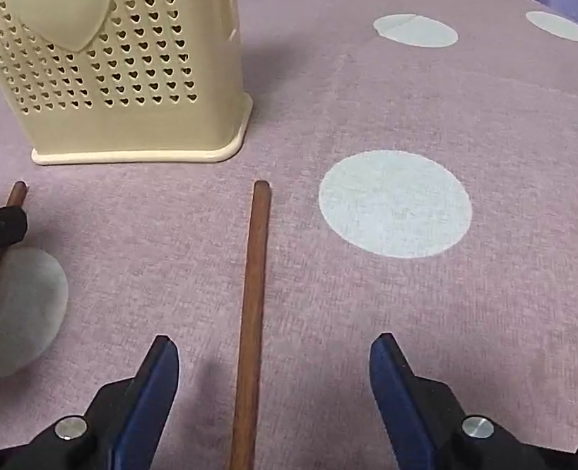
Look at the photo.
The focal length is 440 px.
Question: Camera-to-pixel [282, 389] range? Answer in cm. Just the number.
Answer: 14.0

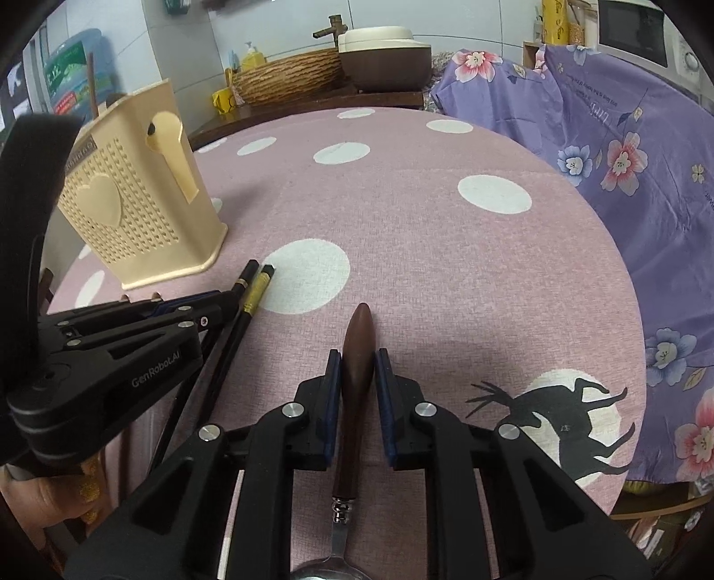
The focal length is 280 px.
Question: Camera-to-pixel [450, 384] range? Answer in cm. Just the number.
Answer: 12.3

